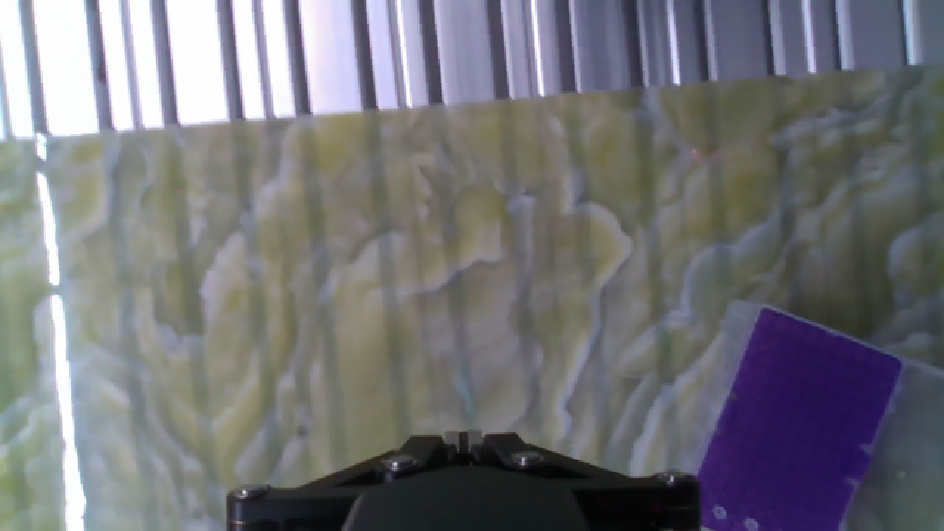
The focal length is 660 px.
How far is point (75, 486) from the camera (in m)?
0.40
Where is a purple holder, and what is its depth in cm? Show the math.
Position in the image: (785, 465)
Edges: (723, 411), (868, 466)
Apparent size = sqrt((868 - 723)^2 + (466 - 411)^2) = 155 px
True size: about 8.0 cm
Distance from the camera = focal length * true size / apparent size = 660 * 8.0 / 155 = 34.1 cm
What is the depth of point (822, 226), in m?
0.39
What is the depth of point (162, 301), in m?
0.40
